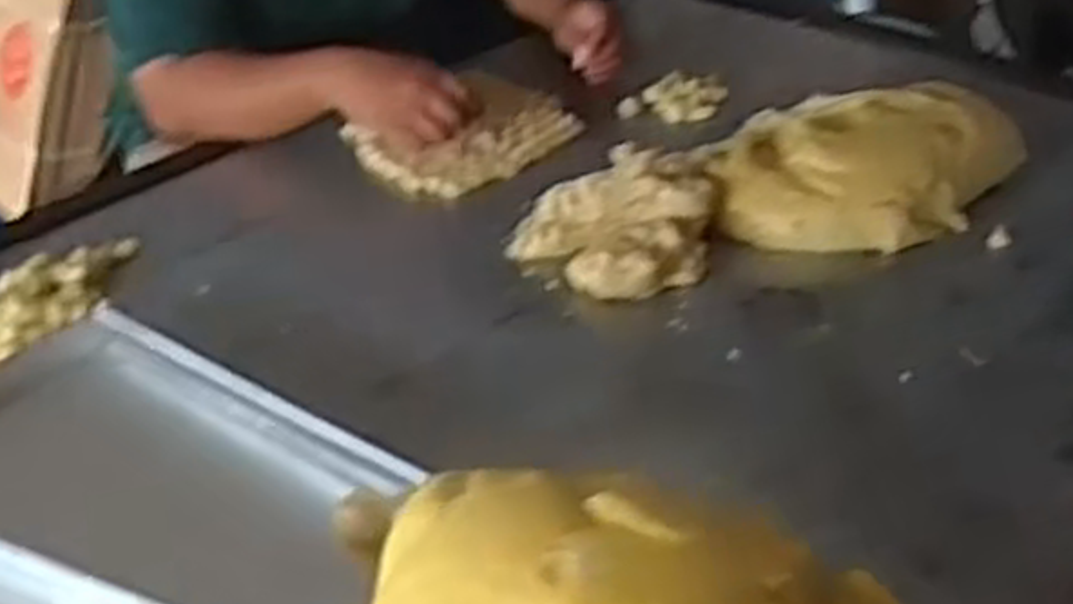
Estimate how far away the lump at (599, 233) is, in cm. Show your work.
Edges: (505, 250), (709, 248)
Physical span ~ 17.6 cm
Apparent span = sqrt((709 - 505)**2 + (250 - 248)**2) = 204 px
Focal length ~ 1370 px
Depth = focal length * physical span / apparent span = 1370 * 17.6 / 204 = 118.2 cm
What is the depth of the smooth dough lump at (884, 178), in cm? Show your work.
Edges: (715, 191), (1026, 152)
Physical span ~ 27.8 cm
Apparent span = sqrt((1026 - 715)**2 + (191 - 152)**2) = 313 px
Depth = focal length * physical span / apparent span = 1370 * 27.8 / 313 = 121.7 cm
